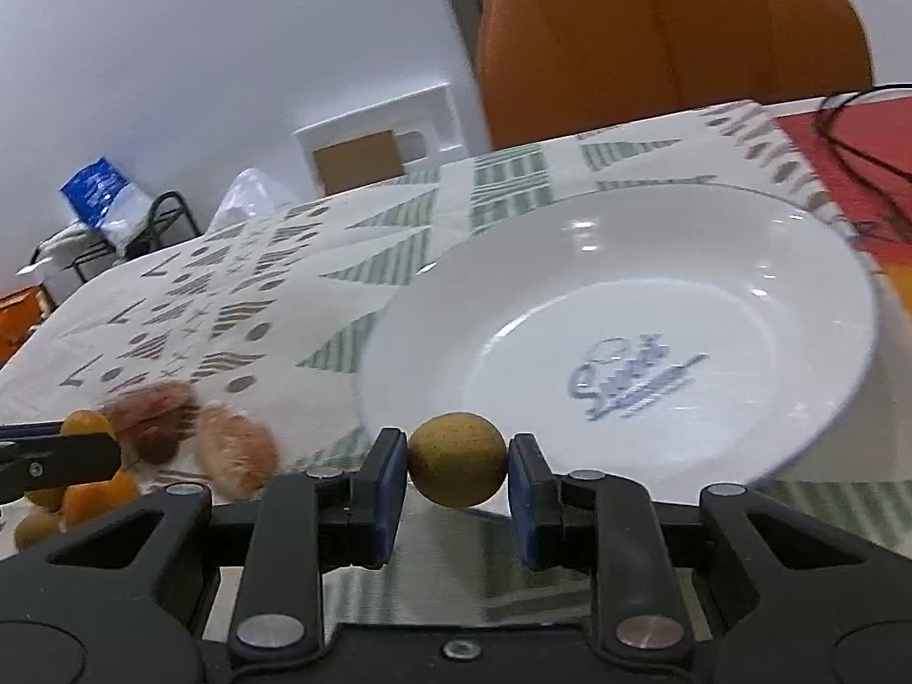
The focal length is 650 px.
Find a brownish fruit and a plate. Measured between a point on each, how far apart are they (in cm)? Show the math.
Brownish fruit: at (457, 460), depth ~ 12.9 cm
Plate: at (773, 239), depth ~ 25.8 cm
Gap across the image ~ 14.8 cm
Depth gap = 25.8 - 12.9 = 12.9 cm
Total distance = sqrt(gap across the image**2 + depth gap**2) = sqrt(14.8**2 + 12.9**2) = 19.6 cm
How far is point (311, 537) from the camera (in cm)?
7.6
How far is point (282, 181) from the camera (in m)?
1.867
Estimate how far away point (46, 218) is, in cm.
201.3
